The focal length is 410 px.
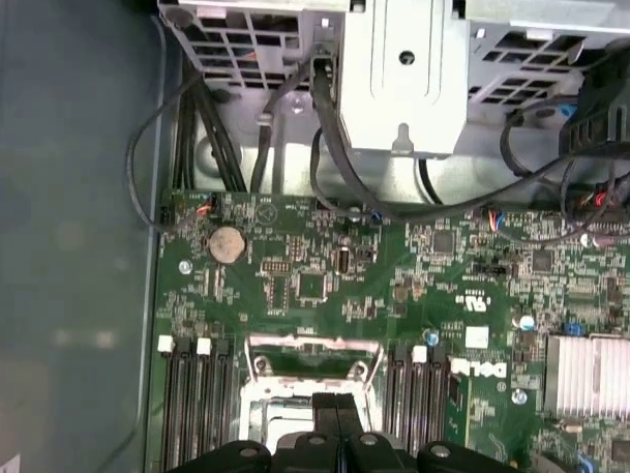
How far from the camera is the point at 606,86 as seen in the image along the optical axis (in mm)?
174

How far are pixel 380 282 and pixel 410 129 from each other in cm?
10.4

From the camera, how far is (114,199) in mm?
185

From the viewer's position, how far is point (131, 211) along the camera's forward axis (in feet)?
0.669

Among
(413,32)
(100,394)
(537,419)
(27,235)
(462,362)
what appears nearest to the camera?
(27,235)

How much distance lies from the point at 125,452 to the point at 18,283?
127mm

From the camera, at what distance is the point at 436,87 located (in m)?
0.155

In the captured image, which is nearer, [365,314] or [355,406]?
[355,406]

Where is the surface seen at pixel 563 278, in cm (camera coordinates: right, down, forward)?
(14.4, 2.5, 23.7)

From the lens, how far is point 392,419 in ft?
0.754

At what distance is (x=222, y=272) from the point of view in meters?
0.233

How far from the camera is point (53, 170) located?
141 mm

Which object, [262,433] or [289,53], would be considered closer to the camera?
[289,53]

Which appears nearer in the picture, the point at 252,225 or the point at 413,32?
the point at 413,32

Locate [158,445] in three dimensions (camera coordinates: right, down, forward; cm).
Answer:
(-8.8, 11.7, 22.7)

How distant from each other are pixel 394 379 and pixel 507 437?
0.074 metres

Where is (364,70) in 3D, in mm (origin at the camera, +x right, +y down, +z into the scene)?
(19, -63, 155)

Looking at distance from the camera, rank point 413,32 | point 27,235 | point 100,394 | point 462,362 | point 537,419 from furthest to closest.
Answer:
point 537,419, point 462,362, point 100,394, point 413,32, point 27,235

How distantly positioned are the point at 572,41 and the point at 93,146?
202mm

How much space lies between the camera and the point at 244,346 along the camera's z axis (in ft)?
0.761

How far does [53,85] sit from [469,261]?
21.4cm

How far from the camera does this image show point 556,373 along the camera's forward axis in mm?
226

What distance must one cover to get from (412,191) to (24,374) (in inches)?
8.15
